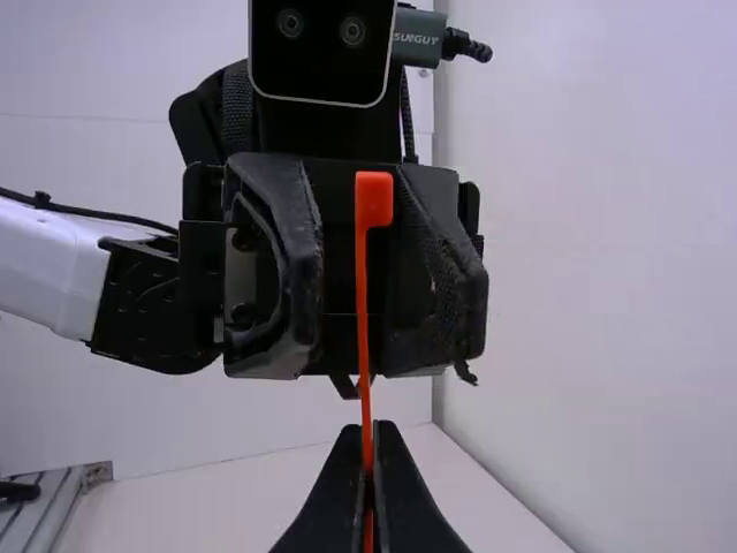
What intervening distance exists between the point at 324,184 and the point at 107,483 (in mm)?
845

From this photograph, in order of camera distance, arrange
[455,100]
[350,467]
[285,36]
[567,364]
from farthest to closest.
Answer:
1. [455,100]
2. [567,364]
3. [285,36]
4. [350,467]

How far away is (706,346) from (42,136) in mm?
913

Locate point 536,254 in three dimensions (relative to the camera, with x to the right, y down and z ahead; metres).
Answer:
(0.252, -0.042, 0.683)

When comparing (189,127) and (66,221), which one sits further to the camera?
(66,221)

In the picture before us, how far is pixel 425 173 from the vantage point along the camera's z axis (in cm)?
13.8

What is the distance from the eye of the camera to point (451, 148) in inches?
34.86

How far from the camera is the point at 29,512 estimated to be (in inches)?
25.11

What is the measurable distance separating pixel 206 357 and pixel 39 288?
0.290ft

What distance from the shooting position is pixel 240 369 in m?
0.130

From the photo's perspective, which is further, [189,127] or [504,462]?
[504,462]

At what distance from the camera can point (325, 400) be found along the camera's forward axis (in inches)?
34.75

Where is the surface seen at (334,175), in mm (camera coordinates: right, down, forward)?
(-11, -34, 145)

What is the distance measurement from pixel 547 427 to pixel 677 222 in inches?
13.90

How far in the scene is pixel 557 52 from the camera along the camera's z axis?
0.616 m

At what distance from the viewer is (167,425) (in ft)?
2.598

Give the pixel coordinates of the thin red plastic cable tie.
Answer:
[362,278]

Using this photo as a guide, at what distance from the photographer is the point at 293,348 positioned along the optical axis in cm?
10.0
